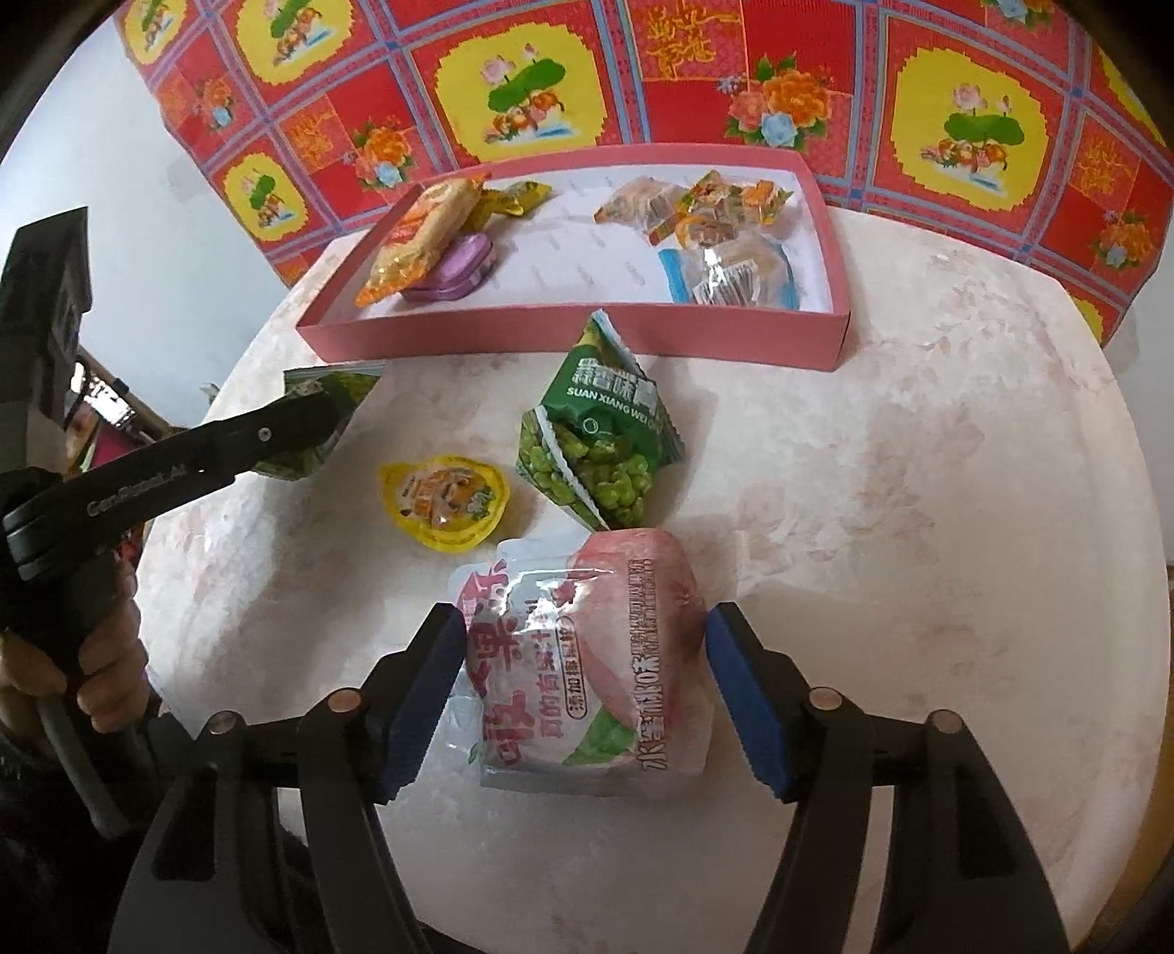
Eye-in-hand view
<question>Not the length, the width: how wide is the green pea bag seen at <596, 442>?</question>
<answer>Approx. 44 mm</answer>
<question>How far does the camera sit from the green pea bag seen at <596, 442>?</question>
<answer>Approx. 130 mm</answer>
